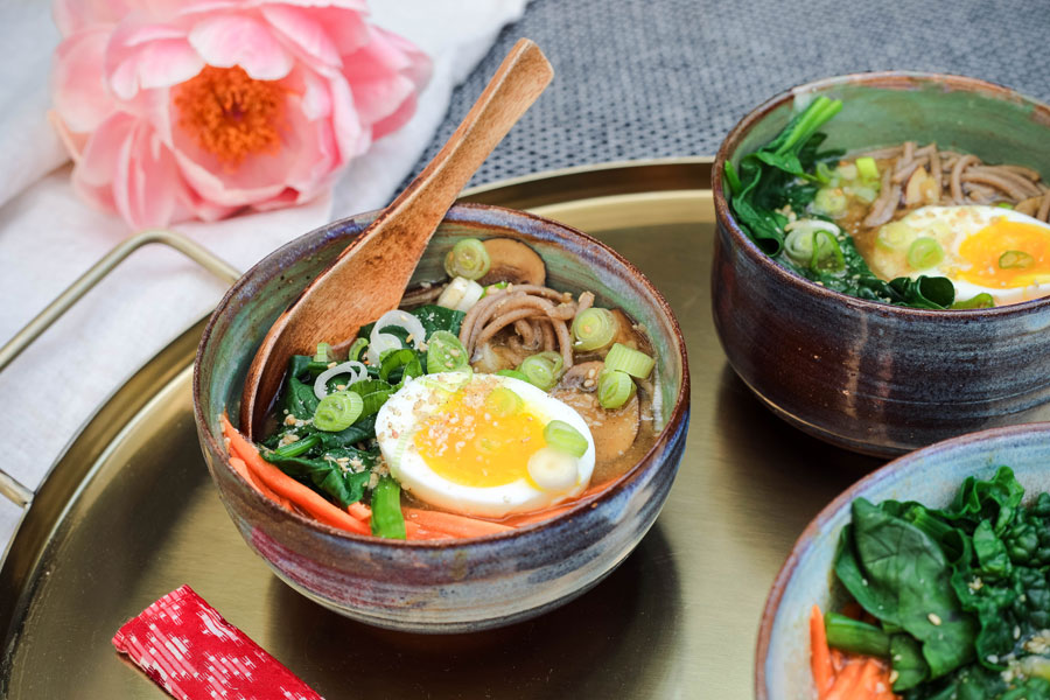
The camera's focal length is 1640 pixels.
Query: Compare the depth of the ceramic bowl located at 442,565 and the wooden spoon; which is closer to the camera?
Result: the ceramic bowl
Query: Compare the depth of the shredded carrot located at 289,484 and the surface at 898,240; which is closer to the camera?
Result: the shredded carrot located at 289,484
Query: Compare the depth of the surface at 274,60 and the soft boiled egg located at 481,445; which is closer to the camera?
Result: the soft boiled egg located at 481,445
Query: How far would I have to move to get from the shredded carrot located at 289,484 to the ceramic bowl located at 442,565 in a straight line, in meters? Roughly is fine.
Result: 0.06 m
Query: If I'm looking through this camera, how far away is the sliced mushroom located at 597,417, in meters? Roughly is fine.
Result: 0.46 m
